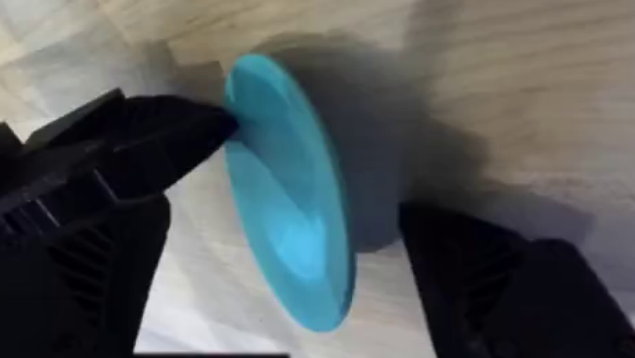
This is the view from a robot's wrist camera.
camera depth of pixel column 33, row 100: 34.8 cm
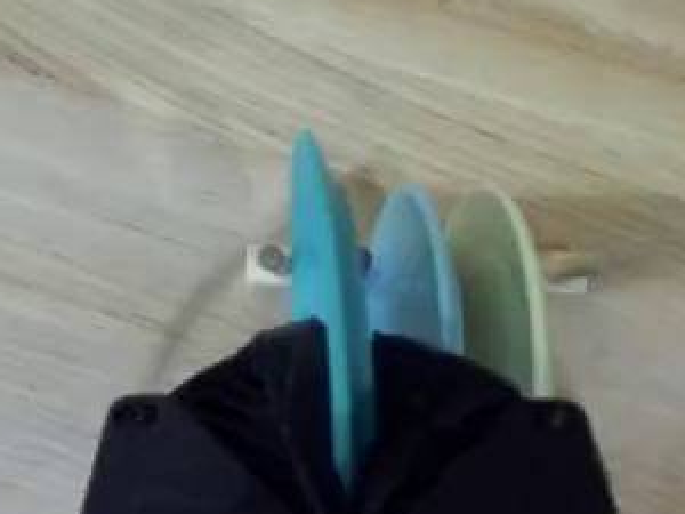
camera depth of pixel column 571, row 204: 32.5 cm
